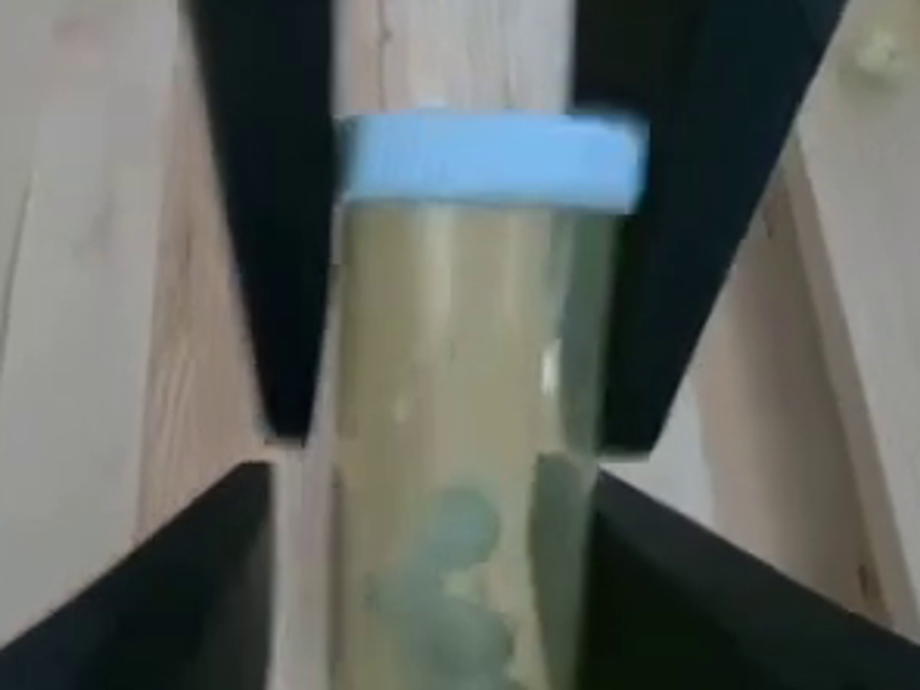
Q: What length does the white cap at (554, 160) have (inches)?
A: 1 inch
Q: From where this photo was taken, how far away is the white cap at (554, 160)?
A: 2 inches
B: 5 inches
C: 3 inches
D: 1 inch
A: C: 3 inches
